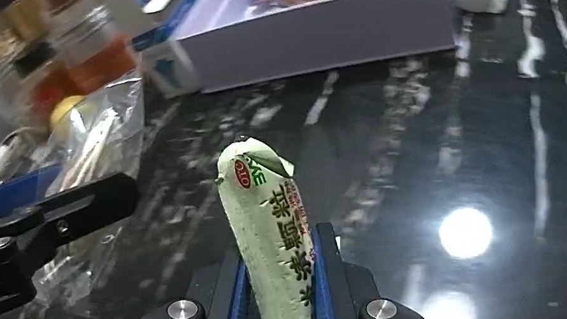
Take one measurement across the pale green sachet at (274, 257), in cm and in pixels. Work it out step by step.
True size ≈ 1.9 cm
Edges: (245, 266), (313, 247)
Apparent size = sqrt((313 - 245)^2 + (266 - 247)^2) = 71 px
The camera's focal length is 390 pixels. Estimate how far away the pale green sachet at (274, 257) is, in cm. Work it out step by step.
Distance = focal length * true size / apparent size = 390 * 1.9 / 71 = 10.4 cm
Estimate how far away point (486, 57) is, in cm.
24.9
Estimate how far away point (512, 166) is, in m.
0.182
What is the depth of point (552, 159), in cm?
17.3
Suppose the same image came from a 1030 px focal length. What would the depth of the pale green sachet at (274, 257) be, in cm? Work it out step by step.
Distance = focal length * true size / apparent size = 1030 * 1.9 / 71 = 27.6 cm
